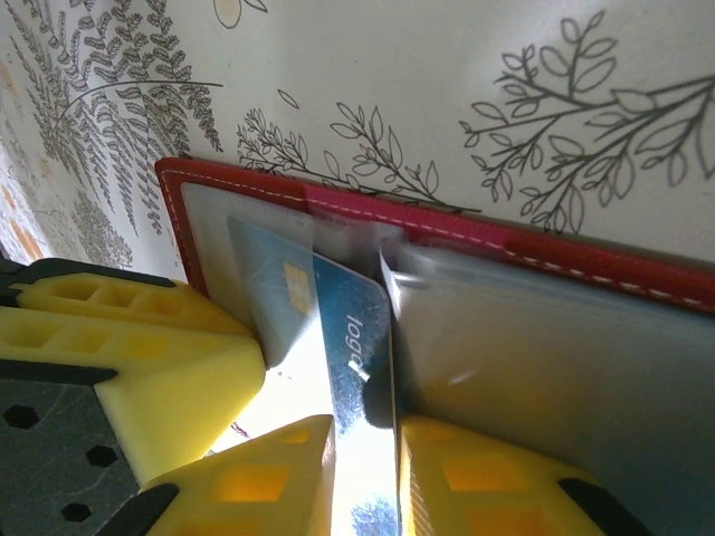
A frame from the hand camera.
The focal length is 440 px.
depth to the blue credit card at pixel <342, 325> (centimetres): 9
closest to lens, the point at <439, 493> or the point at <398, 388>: point at <439, 493>
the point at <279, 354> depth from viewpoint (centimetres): 12
